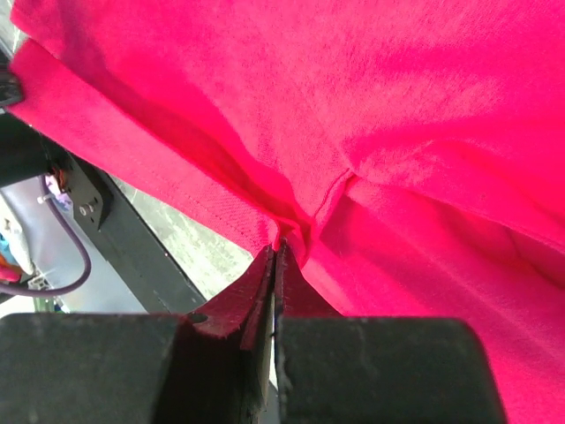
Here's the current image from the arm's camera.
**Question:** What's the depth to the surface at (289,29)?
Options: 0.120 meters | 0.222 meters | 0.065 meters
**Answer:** 0.120 meters

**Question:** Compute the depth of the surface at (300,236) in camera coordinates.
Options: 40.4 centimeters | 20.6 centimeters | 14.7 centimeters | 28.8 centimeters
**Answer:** 14.7 centimeters

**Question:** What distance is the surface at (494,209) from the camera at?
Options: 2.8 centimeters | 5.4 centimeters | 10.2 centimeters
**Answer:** 10.2 centimeters

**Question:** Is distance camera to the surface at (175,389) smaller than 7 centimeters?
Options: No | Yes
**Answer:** Yes

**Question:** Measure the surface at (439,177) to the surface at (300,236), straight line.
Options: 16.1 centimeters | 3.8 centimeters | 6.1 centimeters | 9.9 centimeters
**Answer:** 6.1 centimeters

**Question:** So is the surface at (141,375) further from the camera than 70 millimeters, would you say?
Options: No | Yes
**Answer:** No

